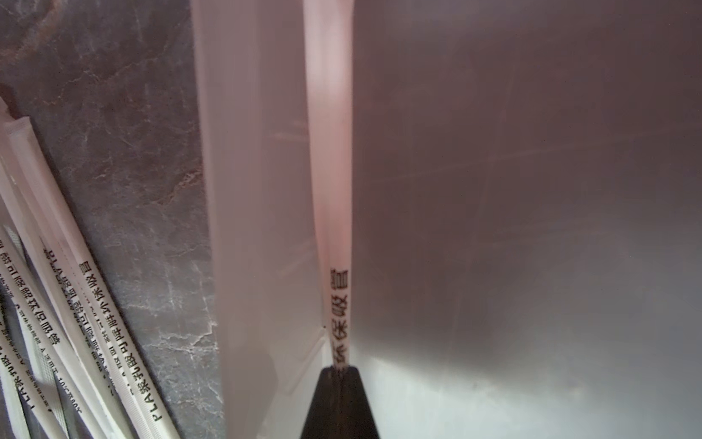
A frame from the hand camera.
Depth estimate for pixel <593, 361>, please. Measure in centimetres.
About 9.0 cm.
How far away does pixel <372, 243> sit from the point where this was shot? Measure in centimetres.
It's roughly 10.3 cm from the lens.
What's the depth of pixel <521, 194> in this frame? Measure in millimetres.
Maybe 88 mm.
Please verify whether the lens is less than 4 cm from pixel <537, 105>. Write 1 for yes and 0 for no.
0
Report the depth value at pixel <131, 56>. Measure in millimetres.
Close to 126 mm.
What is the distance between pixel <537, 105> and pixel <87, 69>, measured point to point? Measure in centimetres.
That's roughly 19.3 cm.
